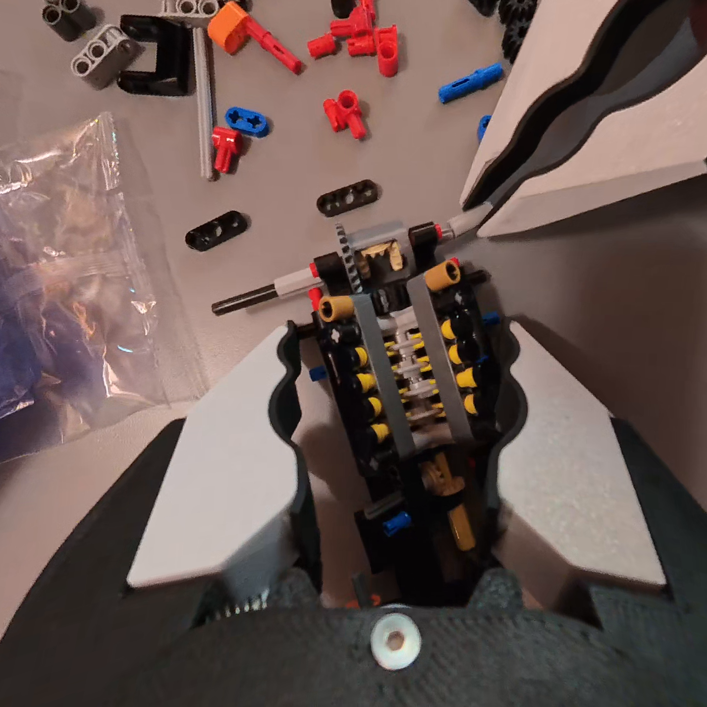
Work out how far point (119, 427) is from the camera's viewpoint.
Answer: 16.5 cm
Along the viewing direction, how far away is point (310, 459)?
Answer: 15.5 cm
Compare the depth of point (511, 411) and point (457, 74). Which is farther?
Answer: point (457, 74)
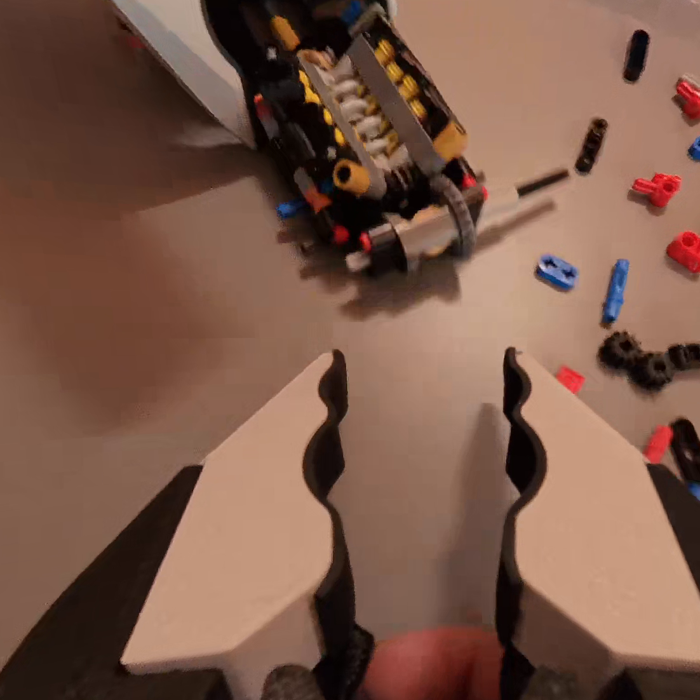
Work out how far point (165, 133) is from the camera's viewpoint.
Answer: 20.9 cm
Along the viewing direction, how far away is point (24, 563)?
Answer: 15.5 cm
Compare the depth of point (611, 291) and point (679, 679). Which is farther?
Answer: point (611, 291)
